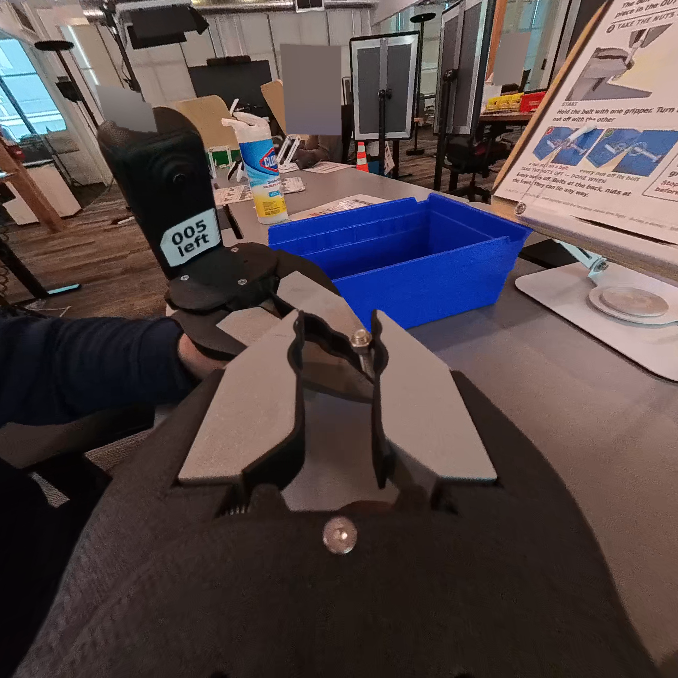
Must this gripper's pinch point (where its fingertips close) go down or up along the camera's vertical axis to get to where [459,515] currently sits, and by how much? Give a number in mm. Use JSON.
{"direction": "down", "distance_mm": 49}

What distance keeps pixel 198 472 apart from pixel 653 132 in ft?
1.36

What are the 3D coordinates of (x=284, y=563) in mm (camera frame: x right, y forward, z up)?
(-9, 46, -36)

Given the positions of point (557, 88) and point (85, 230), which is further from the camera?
point (85, 230)

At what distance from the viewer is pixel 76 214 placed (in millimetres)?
4576

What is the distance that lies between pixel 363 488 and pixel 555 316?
0.32 metres

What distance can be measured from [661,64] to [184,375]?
0.51 m

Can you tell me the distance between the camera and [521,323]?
0.36 m

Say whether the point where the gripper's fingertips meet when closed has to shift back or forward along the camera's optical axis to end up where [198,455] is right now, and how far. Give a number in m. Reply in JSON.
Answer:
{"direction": "back", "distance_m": 0.086}

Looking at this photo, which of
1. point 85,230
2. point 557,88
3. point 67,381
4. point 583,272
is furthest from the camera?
point 85,230

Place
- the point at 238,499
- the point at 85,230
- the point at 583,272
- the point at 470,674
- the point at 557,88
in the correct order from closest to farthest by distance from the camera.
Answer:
the point at 470,674, the point at 238,499, the point at 557,88, the point at 583,272, the point at 85,230

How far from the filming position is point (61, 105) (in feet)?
15.53

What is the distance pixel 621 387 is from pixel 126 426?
1.850 ft

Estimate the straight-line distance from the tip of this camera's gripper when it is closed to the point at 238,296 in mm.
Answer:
67

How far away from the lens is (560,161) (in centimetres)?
30.8

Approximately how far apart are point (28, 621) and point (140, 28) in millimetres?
1709

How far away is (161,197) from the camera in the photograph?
15.1 cm

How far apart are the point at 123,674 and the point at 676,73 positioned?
460 millimetres

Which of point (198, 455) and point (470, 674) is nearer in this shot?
point (470, 674)

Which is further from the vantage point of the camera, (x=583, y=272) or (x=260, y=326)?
(x=583, y=272)

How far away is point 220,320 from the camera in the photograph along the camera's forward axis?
0.16 m

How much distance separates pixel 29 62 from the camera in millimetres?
4488

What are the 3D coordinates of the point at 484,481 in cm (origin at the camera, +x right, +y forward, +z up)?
(3.2, 6.2, -3.1)

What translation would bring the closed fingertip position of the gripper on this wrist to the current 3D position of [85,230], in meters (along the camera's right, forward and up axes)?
(-3.457, 3.728, 1.472)

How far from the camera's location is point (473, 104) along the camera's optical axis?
2.776 ft

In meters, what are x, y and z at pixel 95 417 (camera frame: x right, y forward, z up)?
(-0.329, 0.384, -0.106)

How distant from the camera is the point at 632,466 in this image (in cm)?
21.7
